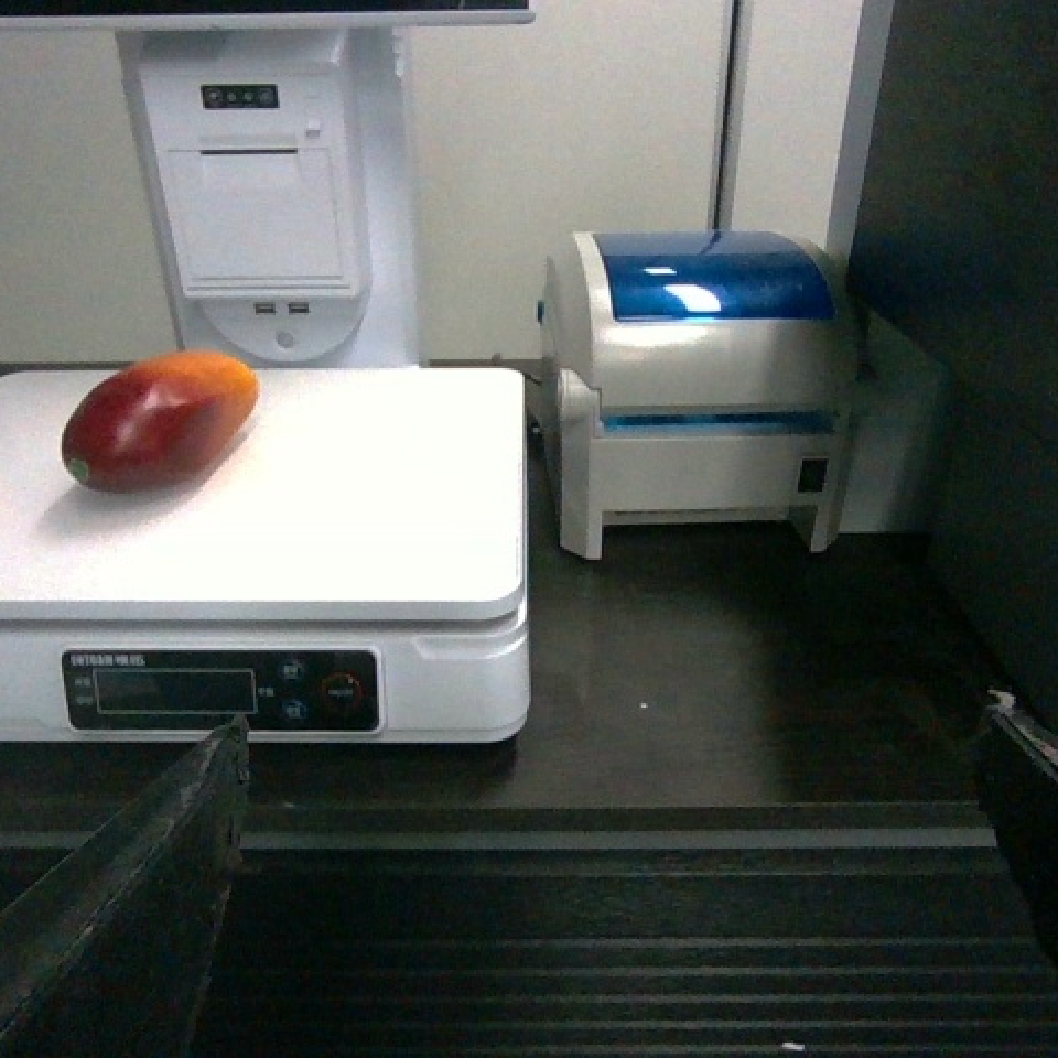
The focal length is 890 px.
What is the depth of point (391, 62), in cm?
58.4
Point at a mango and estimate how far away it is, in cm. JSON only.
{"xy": [157, 424], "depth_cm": 41.4}
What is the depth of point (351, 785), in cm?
38.7
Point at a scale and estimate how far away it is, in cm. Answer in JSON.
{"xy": [173, 640], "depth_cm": 36.3}
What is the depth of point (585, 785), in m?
0.391
